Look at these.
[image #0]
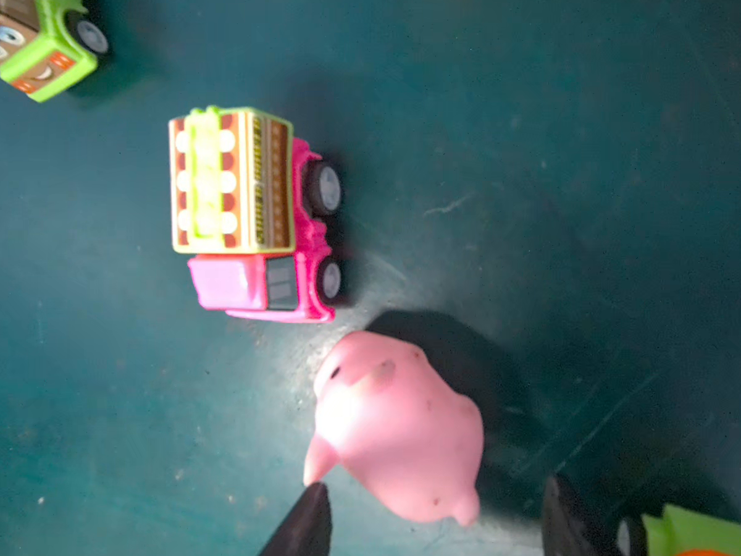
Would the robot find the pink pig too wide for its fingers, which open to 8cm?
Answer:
nope
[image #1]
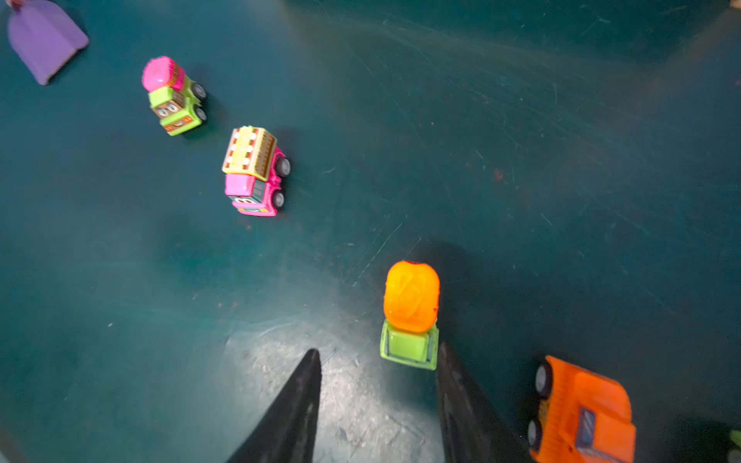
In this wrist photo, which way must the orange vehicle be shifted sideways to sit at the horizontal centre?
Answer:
left
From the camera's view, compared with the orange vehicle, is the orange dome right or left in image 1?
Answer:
left
